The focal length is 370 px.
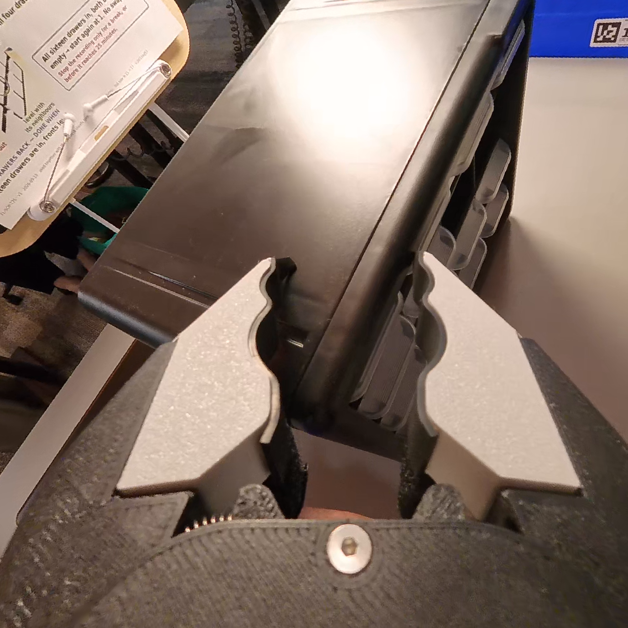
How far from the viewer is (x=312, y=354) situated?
13.4 centimetres

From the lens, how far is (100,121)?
39.6 cm

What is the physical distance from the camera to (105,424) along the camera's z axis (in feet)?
0.254

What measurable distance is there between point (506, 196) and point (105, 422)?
1.113 ft

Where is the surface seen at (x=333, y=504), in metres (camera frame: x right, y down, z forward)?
(0.019, 0.160, 0.315)

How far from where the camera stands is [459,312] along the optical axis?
0.100 meters

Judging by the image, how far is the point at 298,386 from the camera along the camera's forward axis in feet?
0.430

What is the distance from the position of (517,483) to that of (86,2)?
1.667 feet

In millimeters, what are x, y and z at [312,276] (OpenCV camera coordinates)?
(0, -15, 147)

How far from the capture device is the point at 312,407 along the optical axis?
0.129m

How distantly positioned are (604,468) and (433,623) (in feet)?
0.135

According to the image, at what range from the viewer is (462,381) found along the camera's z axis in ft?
0.259

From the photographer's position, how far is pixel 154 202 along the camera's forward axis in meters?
0.209

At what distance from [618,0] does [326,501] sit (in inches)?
21.91

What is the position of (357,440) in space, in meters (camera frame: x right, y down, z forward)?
(0.022, 0.059, 0.173)

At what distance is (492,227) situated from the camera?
300 mm
